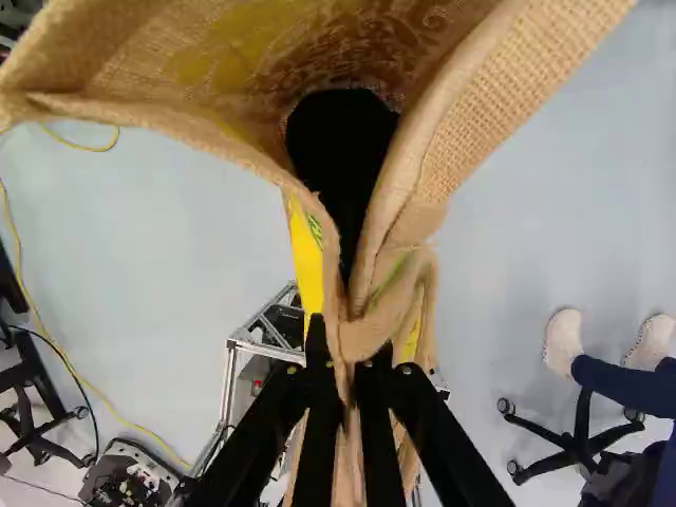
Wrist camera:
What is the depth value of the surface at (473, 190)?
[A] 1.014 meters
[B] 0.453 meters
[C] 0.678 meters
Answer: [A] 1.014 meters
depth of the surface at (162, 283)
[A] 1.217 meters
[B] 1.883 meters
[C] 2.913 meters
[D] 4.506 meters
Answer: [A] 1.217 meters
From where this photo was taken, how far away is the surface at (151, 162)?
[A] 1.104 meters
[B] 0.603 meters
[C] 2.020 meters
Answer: [A] 1.104 meters
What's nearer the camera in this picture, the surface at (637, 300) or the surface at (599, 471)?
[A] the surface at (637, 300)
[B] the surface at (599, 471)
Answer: [B] the surface at (599, 471)
